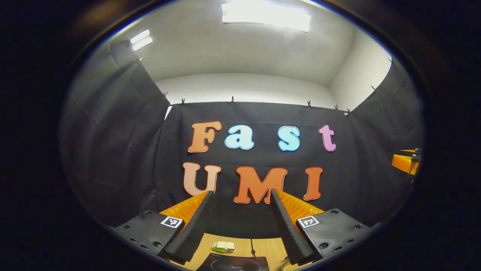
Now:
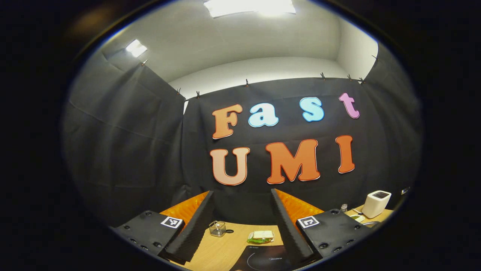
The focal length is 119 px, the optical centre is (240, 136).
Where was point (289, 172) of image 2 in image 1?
[255, 195]
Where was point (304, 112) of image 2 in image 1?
[280, 140]
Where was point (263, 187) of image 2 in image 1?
[229, 204]
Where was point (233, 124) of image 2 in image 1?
[210, 141]
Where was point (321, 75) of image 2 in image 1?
[308, 103]
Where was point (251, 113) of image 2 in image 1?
[229, 133]
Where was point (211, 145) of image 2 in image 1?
[185, 157]
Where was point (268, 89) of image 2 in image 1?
[251, 111]
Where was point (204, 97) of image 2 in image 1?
[188, 106]
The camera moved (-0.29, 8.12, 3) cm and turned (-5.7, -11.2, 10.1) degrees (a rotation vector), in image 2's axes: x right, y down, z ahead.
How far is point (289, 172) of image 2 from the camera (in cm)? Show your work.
Match in image 1: (255, 195)
Lens distortion: too large to triangulate
Estimated depth ≈ 64.5 cm
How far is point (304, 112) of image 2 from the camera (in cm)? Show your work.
Match in image 1: (280, 140)
Lens distortion: too large to triangulate
Estimated depth ≈ 76.5 cm
